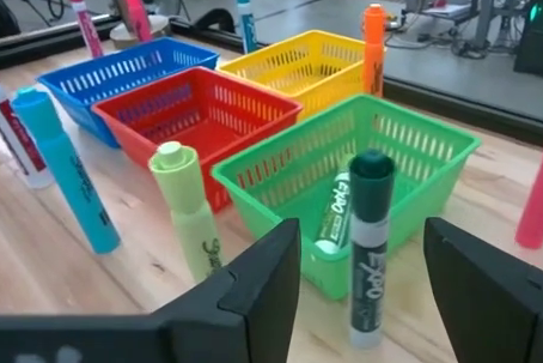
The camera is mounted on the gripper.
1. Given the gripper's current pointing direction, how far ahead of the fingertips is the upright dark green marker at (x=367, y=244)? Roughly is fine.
Estimated 4 cm.
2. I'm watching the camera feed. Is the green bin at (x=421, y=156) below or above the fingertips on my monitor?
In the photo, the green bin at (x=421, y=156) is above the fingertips.
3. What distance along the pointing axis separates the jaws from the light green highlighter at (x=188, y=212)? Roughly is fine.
5 cm from the fingertips.
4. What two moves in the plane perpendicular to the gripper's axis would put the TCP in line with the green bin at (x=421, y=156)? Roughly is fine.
The alignment correction needed for the green bin at (x=421, y=156) in the gripper's frame is 6 cm right and 5 cm down.
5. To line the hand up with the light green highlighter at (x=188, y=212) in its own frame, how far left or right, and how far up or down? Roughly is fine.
The sideways and vertical offset from the gripper's axis to the light green highlighter at (x=188, y=212) is 7 cm left and 2 cm down.
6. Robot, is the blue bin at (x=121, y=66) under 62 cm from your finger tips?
Yes.
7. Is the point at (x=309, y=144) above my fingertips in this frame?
Yes.
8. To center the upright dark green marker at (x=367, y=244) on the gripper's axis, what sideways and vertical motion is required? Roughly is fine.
Move the gripper 1 cm right and 3 cm down.
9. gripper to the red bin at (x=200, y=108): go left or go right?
Left, judging by the image.
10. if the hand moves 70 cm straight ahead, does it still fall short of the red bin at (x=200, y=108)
No.
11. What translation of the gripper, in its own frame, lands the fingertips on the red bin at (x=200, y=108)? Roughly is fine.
The fingertips will meet the red bin at (x=200, y=108) after a gripper-frame move of 14 cm left, 3 cm down and 30 cm forward.
